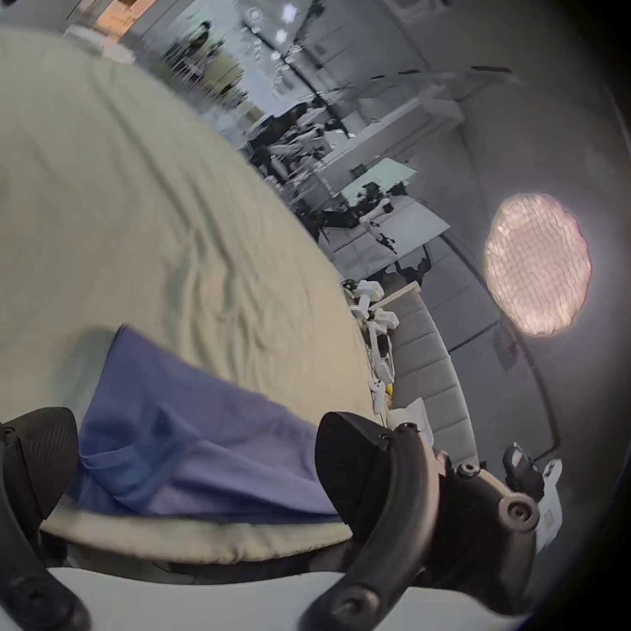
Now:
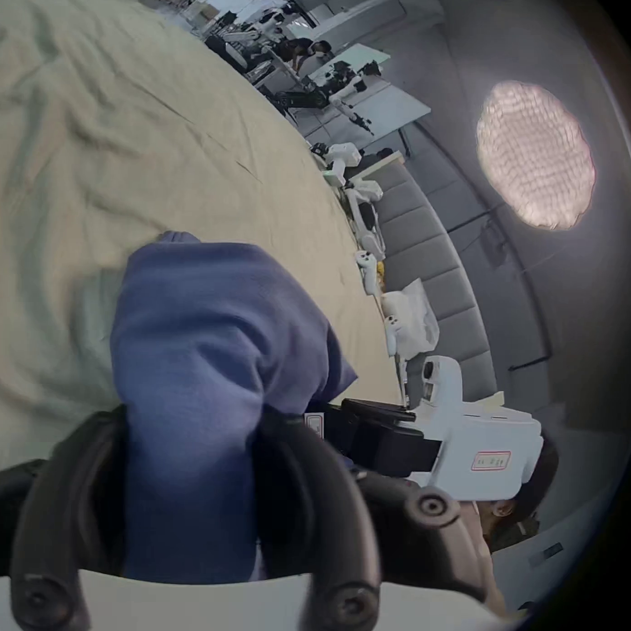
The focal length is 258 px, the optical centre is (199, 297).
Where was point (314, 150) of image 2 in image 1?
[345, 285]
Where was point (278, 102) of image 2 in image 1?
[315, 221]
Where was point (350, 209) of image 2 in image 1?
[369, 340]
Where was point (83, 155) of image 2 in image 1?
[265, 356]
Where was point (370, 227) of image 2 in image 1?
[384, 355]
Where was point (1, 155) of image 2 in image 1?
[243, 360]
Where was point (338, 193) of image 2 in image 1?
[361, 325]
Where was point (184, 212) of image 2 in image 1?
[295, 383]
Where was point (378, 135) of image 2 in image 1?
[400, 254]
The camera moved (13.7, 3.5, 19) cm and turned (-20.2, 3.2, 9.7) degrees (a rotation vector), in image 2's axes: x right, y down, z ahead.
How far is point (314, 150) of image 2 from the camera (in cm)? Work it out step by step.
In image 1: (345, 285)
Lens distortion: too large to triangulate
Depth ≈ 87.7 cm
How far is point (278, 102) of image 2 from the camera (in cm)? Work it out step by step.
In image 1: (315, 221)
Lens distortion: too large to triangulate
Depth ≈ 201.6 cm
